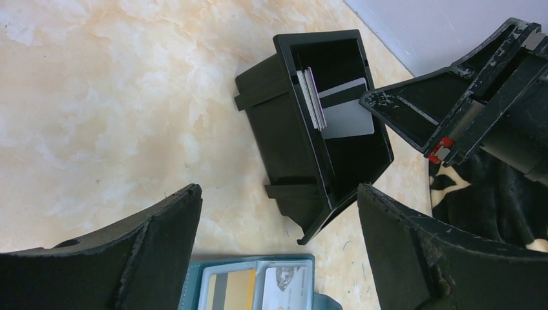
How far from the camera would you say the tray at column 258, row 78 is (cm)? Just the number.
24.5

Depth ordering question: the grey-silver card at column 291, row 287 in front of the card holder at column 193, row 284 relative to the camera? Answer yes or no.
no

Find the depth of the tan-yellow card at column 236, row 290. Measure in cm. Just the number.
23.1

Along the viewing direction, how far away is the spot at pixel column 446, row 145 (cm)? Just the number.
19.4

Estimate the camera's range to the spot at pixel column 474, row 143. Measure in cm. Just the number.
18.0

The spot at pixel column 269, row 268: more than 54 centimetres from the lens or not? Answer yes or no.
no

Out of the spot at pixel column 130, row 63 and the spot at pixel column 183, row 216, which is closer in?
spot at pixel column 183, row 216

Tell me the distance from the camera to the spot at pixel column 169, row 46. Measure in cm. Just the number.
23.0

